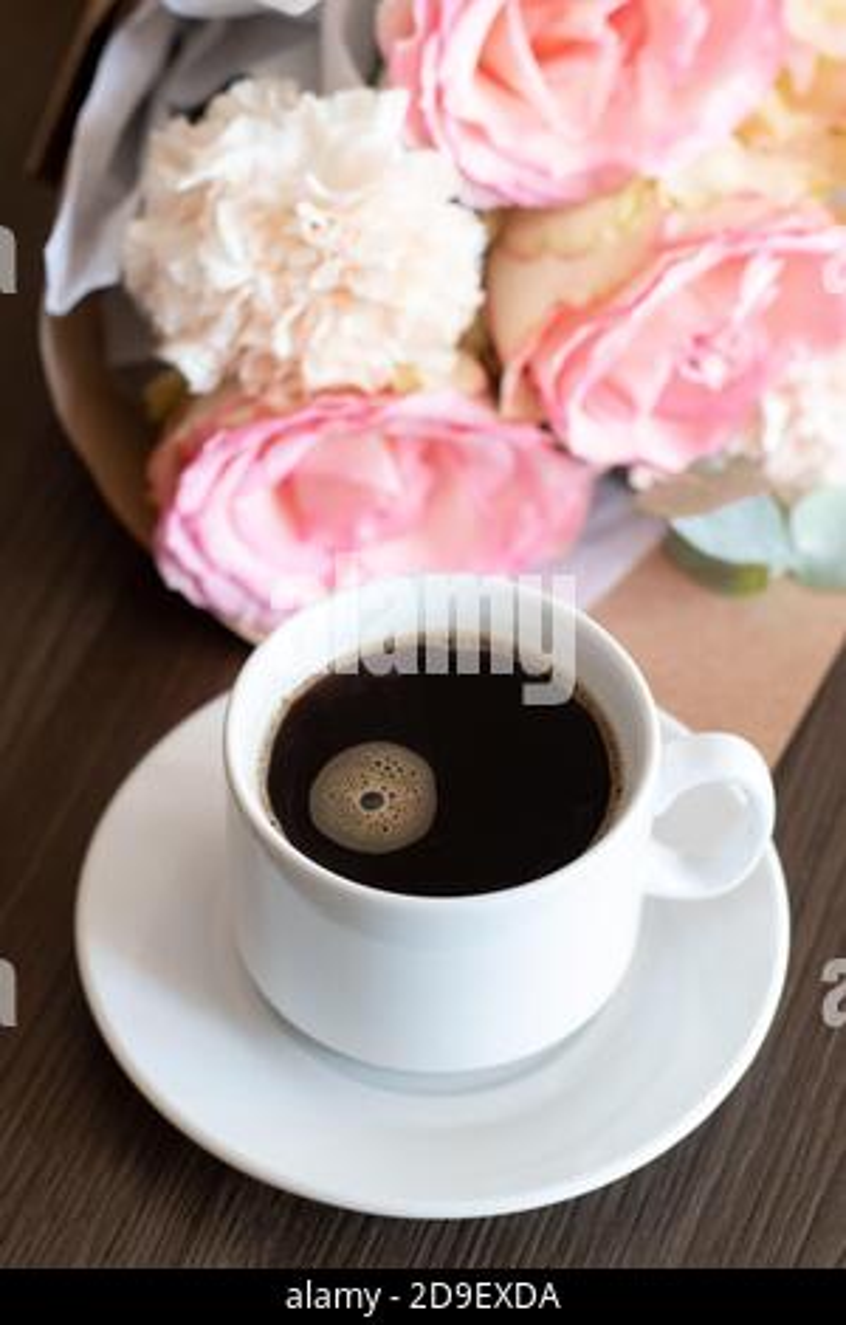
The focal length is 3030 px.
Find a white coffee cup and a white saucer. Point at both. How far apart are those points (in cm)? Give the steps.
White coffee cup: pixel (480, 937), depth ≈ 55.0 cm
White saucer: pixel (376, 1112), depth ≈ 57.7 cm
Difference in the image plane ≈ 4.1 cm
Depth difference = 57.7 - 55.0 = 2.7 cm
Straight-line distance = √(difference in the image plane² + depth difference²) = √(4.1² + 2.7²) = 4.9 cm
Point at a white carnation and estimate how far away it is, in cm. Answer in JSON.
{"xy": [303, 243], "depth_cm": 63.1}
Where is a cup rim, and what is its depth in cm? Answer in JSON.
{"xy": [399, 897], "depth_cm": 54.4}
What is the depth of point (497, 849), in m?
0.568
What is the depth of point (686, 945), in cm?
60.3
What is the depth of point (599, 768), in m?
0.582
